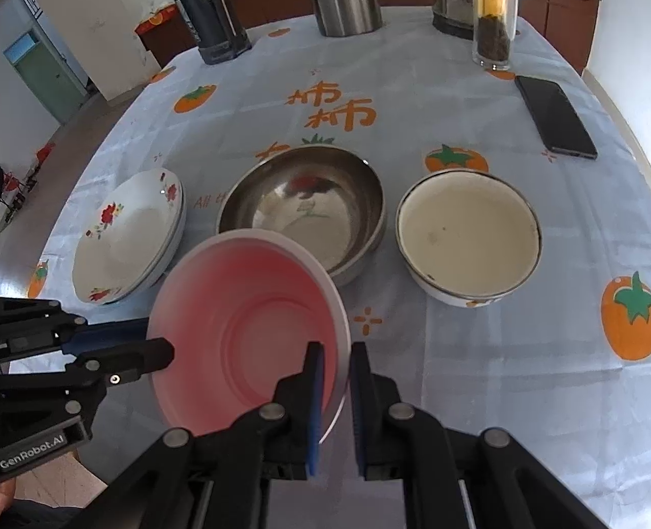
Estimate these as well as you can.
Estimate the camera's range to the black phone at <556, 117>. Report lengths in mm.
273 millimetres

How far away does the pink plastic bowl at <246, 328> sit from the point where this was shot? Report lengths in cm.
18.1 centimetres

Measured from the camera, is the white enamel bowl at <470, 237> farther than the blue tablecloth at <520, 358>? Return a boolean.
true

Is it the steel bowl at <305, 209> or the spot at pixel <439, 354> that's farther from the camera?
the steel bowl at <305, 209>

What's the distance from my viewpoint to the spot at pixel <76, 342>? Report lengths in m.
0.119 metres

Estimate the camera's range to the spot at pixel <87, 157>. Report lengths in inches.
98.9 inches

